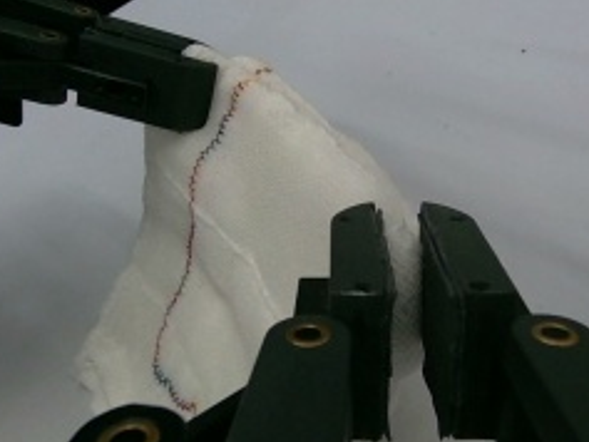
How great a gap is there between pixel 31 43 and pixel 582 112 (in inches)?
8.99

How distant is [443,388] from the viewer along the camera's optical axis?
8.3 centimetres

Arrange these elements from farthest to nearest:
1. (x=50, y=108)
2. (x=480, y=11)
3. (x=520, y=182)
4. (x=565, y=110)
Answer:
(x=50, y=108) > (x=480, y=11) > (x=565, y=110) > (x=520, y=182)

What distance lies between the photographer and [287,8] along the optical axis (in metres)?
0.420

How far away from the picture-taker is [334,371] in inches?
2.47

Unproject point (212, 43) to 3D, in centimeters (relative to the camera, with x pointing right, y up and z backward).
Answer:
(-6.1, 13.5, -41.5)

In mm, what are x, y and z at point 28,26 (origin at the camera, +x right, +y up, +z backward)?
(-77, 57, -165)

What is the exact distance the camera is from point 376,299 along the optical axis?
7.5 cm

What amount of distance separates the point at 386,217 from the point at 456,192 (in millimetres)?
144

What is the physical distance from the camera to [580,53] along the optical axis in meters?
0.273

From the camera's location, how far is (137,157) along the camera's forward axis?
340mm

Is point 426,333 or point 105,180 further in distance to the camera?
point 105,180

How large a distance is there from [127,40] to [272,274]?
8.7 centimetres

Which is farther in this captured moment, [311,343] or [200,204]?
[200,204]

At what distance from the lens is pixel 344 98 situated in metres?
0.313

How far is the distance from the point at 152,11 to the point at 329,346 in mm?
497

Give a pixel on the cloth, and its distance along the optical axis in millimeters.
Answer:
(247, 252), 160 millimeters

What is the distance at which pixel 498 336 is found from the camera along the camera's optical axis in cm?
7.5
